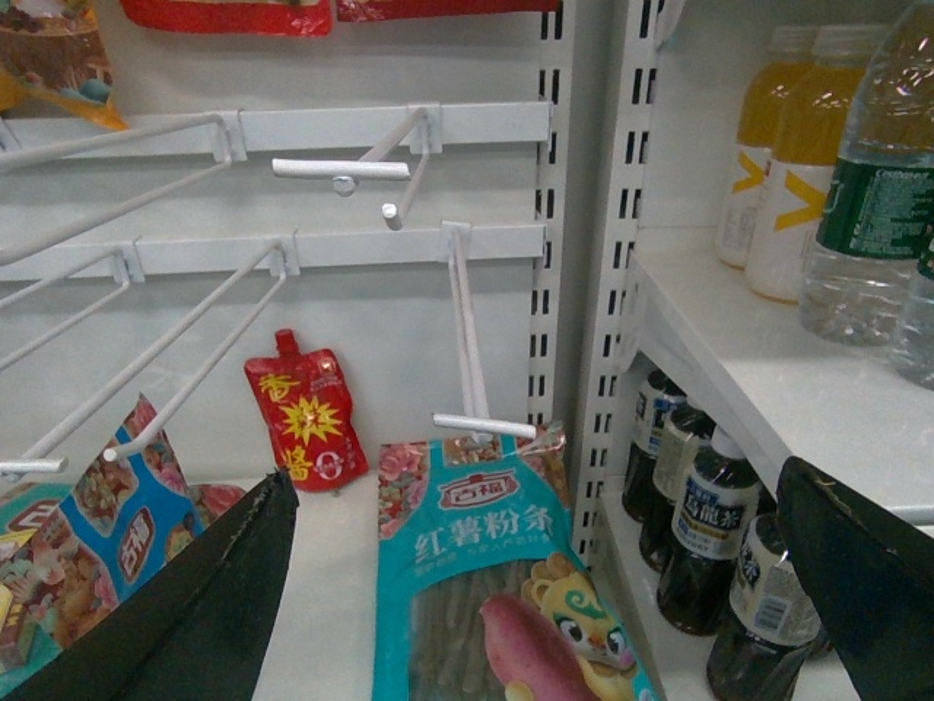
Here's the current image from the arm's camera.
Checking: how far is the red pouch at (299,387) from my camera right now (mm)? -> Approximately 581 mm.
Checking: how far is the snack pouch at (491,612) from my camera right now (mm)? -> Approximately 438 mm.
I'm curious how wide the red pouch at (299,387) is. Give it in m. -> The red pouch at (299,387): about 0.087 m.
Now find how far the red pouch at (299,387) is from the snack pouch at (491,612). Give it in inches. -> About 11.2 in, straight-line.
